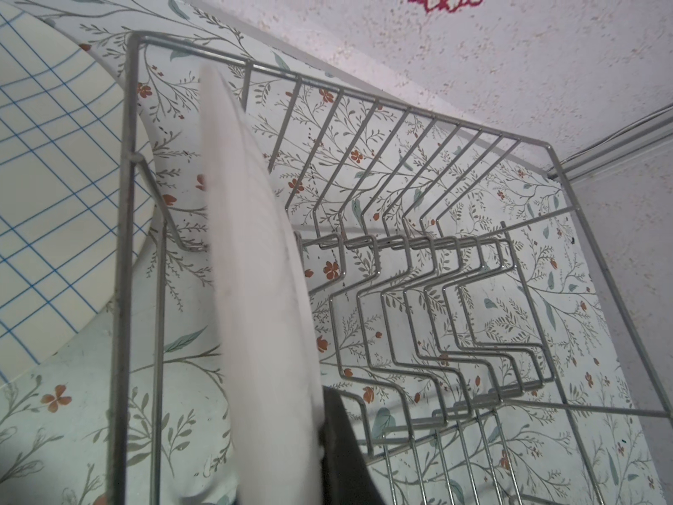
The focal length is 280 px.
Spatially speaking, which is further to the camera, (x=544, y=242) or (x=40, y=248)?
(x=544, y=242)

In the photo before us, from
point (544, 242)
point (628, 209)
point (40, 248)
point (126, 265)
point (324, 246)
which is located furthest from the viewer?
point (628, 209)

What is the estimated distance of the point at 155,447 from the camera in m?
0.156

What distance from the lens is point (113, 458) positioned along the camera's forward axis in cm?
6.8

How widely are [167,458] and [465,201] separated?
1.311 feet

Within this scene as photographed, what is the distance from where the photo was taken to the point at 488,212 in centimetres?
41.6

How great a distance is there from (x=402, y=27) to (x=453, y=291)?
0.303 meters

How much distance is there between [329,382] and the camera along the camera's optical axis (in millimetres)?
222

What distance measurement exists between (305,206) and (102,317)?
170 millimetres

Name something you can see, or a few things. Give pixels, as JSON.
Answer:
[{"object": "upright plate", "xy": [258, 284]}]

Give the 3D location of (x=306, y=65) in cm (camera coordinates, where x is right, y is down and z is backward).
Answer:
(-3.6, -20.3, -32.0)

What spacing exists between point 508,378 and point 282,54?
1.370 ft

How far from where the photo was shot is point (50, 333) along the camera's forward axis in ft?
0.454

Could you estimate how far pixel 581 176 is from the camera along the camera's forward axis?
1.926 ft

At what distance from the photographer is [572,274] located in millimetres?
482

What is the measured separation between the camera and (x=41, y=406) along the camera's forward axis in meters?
0.136

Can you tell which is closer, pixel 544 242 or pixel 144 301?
pixel 144 301

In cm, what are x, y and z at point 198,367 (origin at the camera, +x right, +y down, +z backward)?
(-9.2, 7.1, -17.9)
